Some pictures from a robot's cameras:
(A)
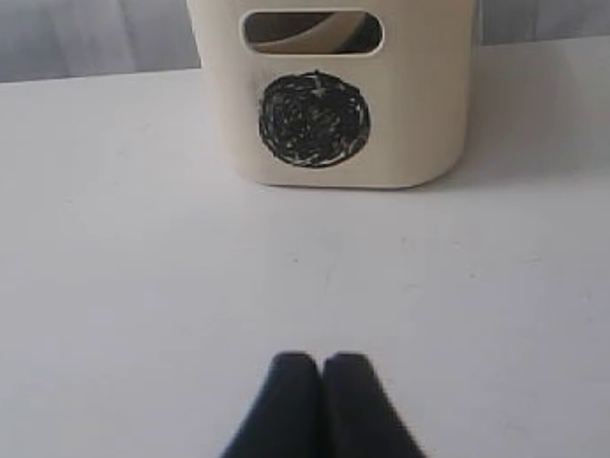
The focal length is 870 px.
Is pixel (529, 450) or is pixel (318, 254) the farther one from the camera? pixel (318, 254)
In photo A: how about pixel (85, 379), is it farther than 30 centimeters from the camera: yep
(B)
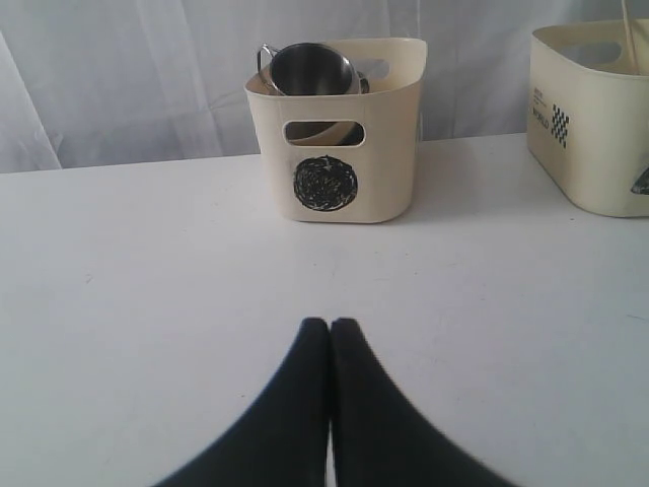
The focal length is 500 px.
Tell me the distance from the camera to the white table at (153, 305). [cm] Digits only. 43.9
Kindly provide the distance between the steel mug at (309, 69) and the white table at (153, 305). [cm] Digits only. 27.6
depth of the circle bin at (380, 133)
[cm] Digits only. 45.9
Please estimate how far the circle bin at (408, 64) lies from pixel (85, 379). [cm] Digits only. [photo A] 23.2
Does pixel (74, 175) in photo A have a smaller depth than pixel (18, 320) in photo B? nope
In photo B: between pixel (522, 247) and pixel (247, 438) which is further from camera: pixel (522, 247)
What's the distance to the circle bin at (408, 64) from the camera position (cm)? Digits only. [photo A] 46.7
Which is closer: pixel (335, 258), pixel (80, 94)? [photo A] pixel (335, 258)
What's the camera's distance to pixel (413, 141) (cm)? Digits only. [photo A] 50.0
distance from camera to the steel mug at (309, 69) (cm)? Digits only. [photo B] 51.2
